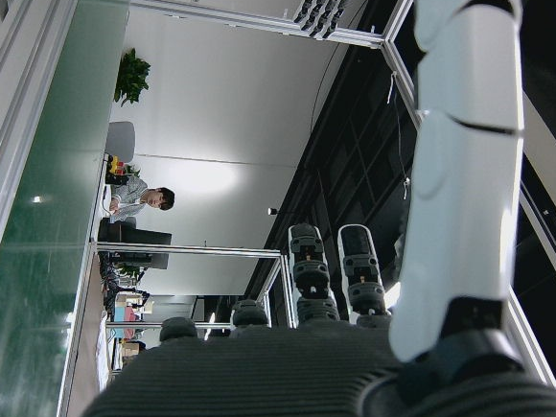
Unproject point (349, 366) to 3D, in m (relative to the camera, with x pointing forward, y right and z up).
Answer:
(0.085, 0.014, -0.030)

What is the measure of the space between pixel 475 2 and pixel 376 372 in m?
0.069

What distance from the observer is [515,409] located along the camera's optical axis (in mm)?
63

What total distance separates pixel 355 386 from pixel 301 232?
0.540 ft

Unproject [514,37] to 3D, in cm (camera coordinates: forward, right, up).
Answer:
(7.7, 4.1, 3.0)

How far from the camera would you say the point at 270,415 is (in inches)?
2.94

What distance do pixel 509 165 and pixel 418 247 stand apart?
2.0 centimetres

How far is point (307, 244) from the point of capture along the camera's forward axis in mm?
234

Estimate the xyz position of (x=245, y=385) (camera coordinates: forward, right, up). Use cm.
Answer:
(8.1, -0.6, -3.2)

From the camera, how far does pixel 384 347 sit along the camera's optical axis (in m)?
0.091

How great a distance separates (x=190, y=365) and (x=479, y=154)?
0.065 m

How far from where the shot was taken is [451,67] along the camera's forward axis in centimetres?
7.7

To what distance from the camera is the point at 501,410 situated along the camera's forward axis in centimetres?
6.3

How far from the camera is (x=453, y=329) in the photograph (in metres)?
0.071

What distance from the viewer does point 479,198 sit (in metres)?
0.072

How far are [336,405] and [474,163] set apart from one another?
0.152 ft

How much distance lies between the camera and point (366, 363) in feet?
0.283

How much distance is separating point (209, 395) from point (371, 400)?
0.092 feet
